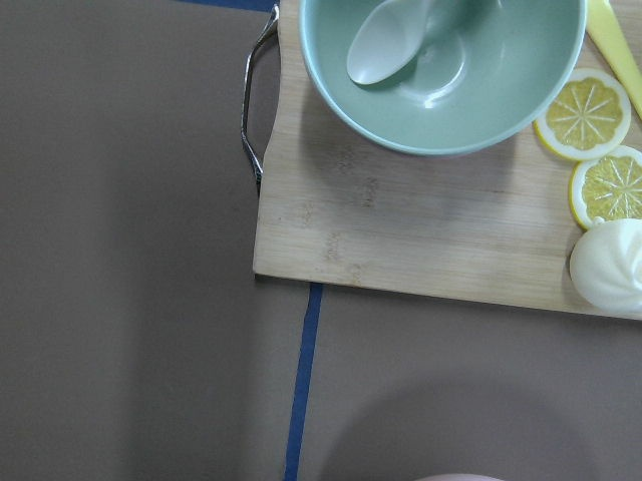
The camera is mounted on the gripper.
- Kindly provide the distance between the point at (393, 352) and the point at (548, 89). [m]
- Just about 0.186 metres.
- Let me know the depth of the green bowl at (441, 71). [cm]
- I'd estimate 27.6 centimetres.
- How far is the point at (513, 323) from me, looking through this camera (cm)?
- 31.3 centimetres, roughly.
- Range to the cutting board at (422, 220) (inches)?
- Approximately 11.9 inches.
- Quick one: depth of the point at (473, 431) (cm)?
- Somewhere near 31.9 centimetres.
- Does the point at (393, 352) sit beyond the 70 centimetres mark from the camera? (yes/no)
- No
